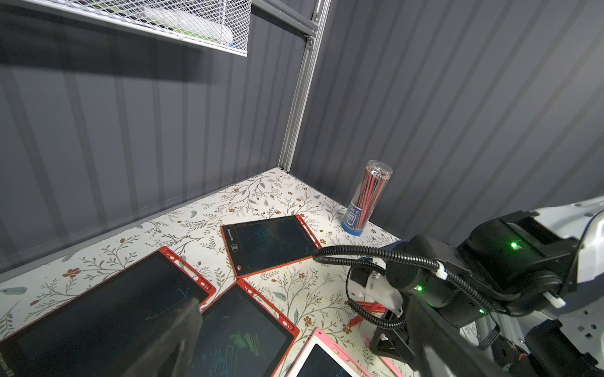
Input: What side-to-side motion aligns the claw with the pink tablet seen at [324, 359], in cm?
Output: Right 3.6 cm
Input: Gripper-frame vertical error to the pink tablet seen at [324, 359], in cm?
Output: Down 29.1 cm
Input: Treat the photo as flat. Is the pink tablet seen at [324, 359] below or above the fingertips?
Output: Below
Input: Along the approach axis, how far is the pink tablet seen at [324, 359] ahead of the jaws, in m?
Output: About 0.122 m
